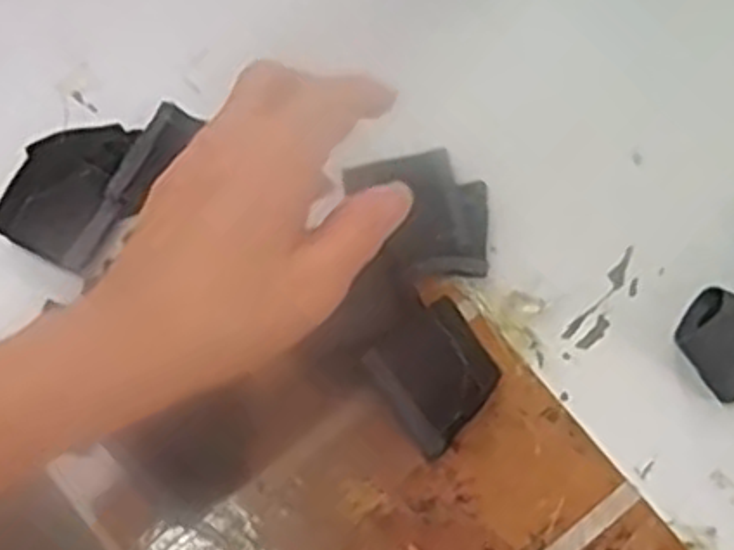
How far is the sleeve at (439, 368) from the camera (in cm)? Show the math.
Edges: (399, 323), (471, 421)
True size ≈ 5.1 cm
Apparent size = √((471 − 399)² + (421 − 323)²) = 122 px
Focal length ≈ 1030 px
Distance from the camera = focal length × true size / apparent size = 1030 × 5.1 / 122 = 43.1 cm
